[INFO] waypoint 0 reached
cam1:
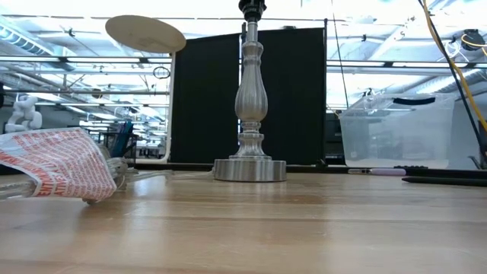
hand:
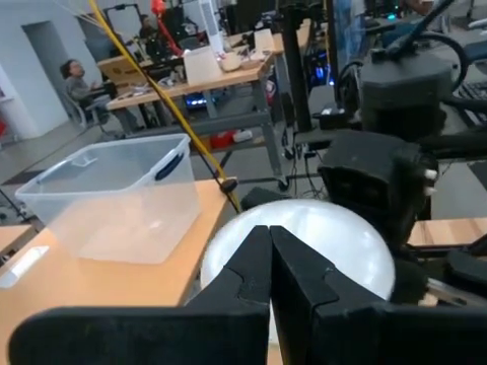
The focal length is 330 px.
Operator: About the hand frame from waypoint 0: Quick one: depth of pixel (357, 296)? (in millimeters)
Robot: 62 mm
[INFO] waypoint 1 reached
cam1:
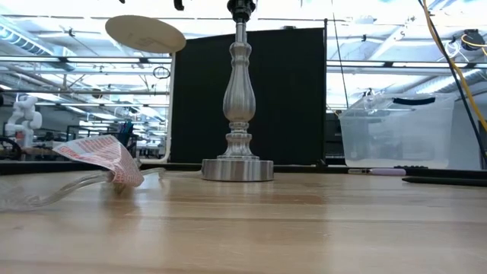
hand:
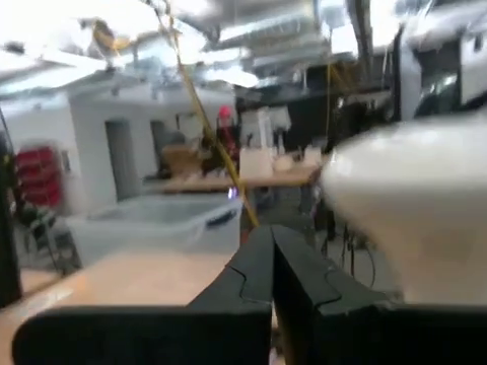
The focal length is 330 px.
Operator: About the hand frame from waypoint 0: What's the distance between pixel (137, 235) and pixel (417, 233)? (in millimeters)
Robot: 721 mm
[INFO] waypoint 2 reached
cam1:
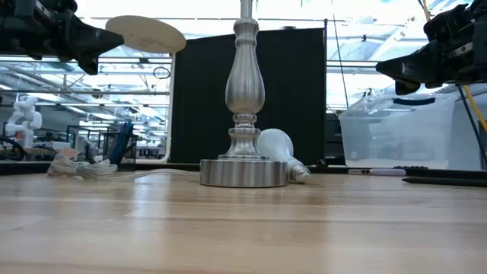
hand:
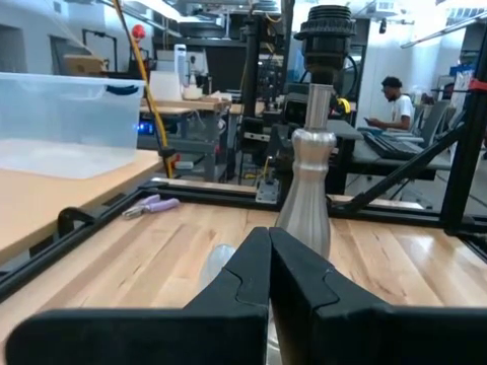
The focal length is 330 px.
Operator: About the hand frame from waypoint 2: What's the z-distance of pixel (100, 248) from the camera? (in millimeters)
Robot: 526 mm
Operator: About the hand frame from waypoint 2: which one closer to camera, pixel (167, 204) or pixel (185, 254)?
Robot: pixel (185, 254)
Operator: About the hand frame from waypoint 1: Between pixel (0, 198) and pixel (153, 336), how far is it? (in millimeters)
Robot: 1032 mm
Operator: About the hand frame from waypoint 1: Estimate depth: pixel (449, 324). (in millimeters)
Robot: 36 mm
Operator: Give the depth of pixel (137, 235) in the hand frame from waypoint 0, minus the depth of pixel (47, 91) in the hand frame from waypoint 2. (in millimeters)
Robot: 162 mm
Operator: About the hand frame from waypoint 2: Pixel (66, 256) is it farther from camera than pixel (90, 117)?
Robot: no
